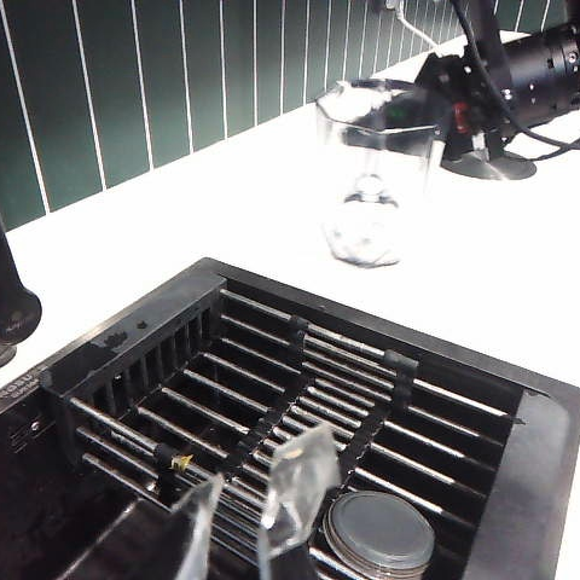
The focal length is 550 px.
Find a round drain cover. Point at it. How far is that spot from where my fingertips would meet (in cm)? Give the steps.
Where the fingertips would meet: pixel (234, 511), depth ~ 9.5 cm
Round drain cover: pixel (378, 534), depth ~ 39.2 cm
Ahead = object depth - fingertip depth = 39.2 - 9.5 = 29.7 cm
Right of the fingertips ~ 7.3 cm
Down from the fingertips ~ 13.5 cm
Straight-line distance = sqrt(ahead**2 + right**2 + down**2) = sqrt(29.7**2 + 7.3**2 + 13.5**2) = 33.4 cm
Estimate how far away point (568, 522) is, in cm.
37.2
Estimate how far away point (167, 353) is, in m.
0.522
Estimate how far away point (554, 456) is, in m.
0.388
